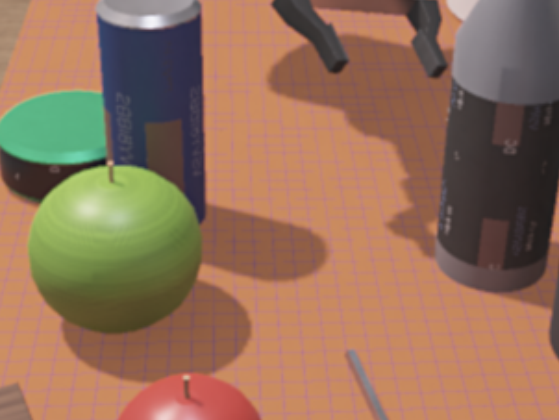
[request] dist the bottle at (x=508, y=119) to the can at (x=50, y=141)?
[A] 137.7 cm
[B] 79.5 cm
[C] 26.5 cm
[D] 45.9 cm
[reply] C
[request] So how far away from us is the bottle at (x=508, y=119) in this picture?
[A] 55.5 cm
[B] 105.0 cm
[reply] A
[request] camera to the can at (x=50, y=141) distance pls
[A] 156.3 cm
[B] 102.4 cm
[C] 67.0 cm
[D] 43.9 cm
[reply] C
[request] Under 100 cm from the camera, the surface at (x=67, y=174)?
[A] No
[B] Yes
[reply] B
